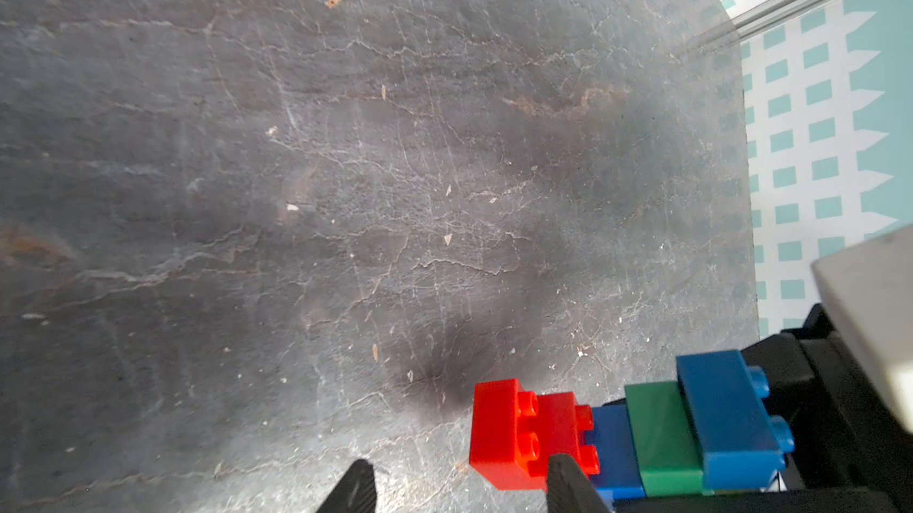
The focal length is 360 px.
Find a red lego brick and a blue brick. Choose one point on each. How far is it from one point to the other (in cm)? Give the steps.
Red lego brick: at (528, 426), depth ≈ 14.6 cm
Blue brick: at (618, 480), depth ≈ 14.0 cm
Offset in the image plane ≈ 3.8 cm
Depth offset = 14.6 − 14.0 = 0.6 cm
Distance = √(offset in the image plane² + depth offset²) = √(3.8² + 0.6²) = 3.8 cm
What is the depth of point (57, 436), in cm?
9.9
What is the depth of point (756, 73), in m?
0.660
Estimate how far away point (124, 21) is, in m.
0.114
